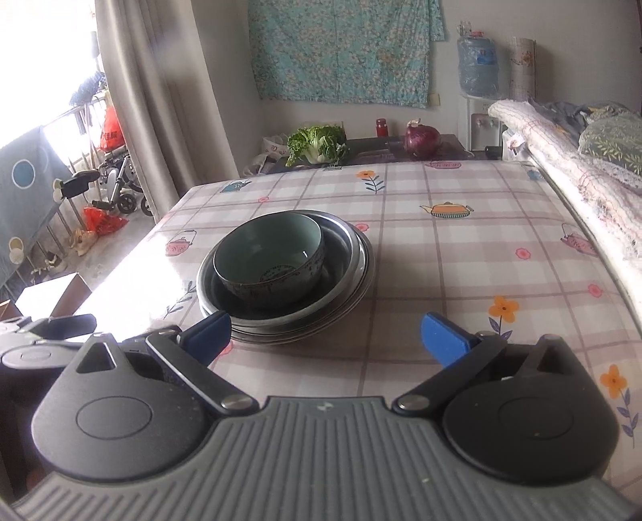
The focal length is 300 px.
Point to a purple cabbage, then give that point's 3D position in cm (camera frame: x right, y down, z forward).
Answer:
(421,139), at (23.3, -25.2, 67.0)

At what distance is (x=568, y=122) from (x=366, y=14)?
5.336ft

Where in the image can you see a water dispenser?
(479, 80)

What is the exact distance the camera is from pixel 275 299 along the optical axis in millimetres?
267

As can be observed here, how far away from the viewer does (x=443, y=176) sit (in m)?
0.513

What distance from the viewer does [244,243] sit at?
334mm

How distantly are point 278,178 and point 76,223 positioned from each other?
2207mm

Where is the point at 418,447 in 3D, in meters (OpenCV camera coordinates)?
(0.016, 0.036, 0.042)

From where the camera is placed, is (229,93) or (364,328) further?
(229,93)

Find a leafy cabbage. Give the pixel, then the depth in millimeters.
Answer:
(317, 143), 744 millimeters

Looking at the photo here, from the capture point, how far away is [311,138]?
75.2cm

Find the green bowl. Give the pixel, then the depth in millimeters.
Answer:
[269, 259], 343 millimeters

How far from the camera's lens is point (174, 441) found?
0.040 metres

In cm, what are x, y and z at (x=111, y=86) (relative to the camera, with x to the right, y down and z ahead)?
(-117.7, -86.6, 116.1)

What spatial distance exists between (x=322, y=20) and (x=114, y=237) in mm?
2101

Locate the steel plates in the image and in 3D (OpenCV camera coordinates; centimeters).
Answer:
(353, 256), at (2.6, 1.2, 28.2)

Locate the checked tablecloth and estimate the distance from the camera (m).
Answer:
[461, 256], 0.338 m

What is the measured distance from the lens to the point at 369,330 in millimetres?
280

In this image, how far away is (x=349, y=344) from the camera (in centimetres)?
27.0

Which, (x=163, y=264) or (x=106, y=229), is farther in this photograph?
(x=106, y=229)

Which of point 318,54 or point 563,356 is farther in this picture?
point 318,54

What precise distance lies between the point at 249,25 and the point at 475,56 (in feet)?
5.198

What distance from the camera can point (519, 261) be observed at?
1.009ft
